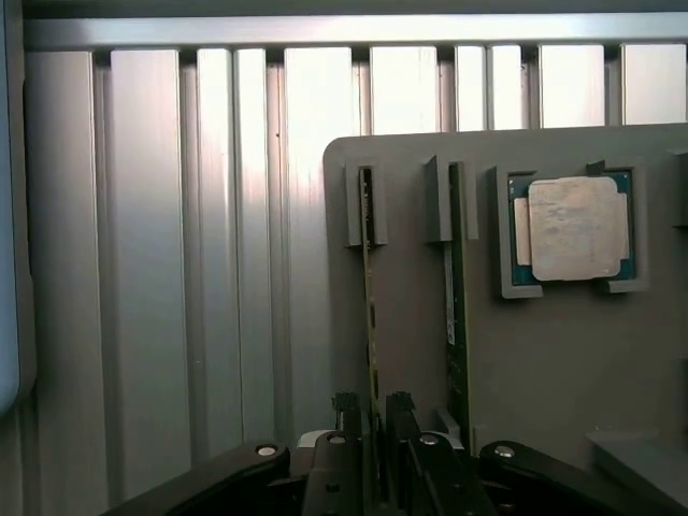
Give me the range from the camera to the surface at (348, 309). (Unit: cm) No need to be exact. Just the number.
19
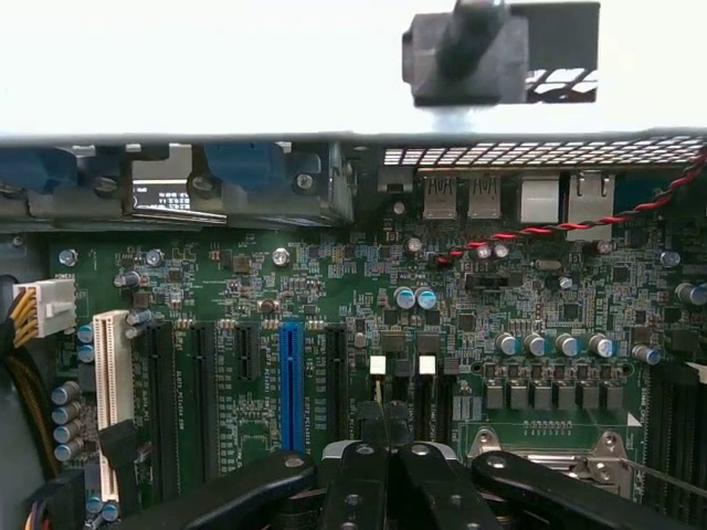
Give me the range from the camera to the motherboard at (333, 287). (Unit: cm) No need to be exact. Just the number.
20
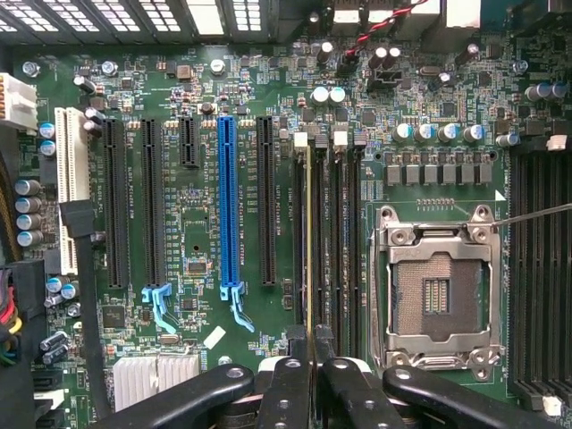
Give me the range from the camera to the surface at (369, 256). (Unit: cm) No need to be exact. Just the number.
20
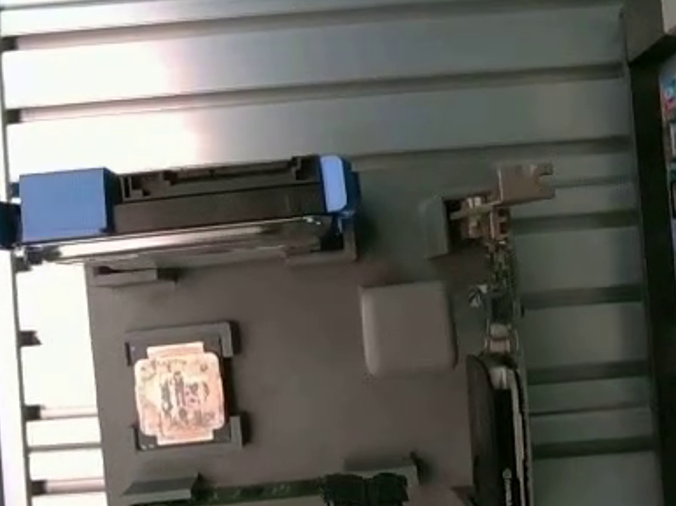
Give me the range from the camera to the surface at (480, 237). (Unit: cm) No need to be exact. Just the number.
31
